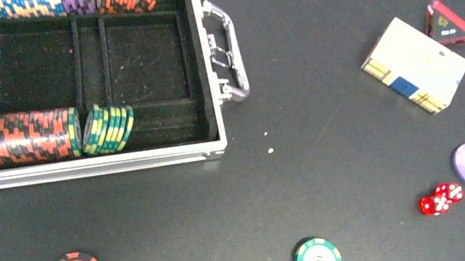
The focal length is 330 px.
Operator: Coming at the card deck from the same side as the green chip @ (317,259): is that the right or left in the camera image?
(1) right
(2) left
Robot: 2
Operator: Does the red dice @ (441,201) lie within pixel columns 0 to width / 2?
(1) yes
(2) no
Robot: 2
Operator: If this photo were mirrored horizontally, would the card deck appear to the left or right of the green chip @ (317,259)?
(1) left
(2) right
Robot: 1
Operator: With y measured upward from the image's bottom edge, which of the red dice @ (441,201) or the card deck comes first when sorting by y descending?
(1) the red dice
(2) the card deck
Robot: 2
